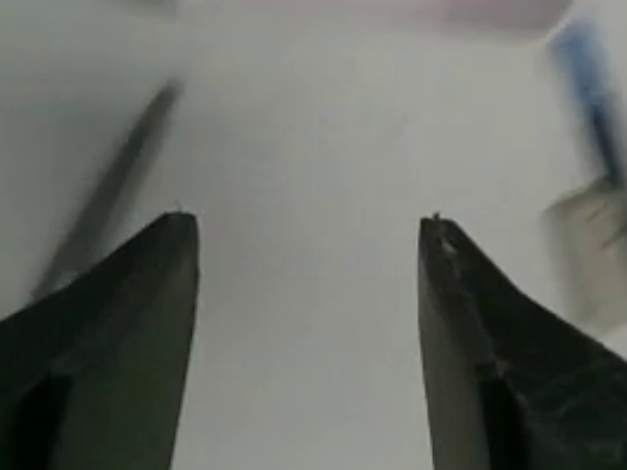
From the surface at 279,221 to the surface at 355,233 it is 2.7 centimetres.
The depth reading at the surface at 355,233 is 31.7 centimetres.
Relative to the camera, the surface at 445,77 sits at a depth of 29.8 centimetres.
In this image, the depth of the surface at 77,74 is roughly 27.2 centimetres.
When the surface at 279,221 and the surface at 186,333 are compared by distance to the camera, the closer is the surface at 186,333.
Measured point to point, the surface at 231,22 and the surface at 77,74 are 4.8 centimetres apart.
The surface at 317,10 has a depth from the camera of 27.8 centimetres.
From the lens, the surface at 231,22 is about 27.5 centimetres away.
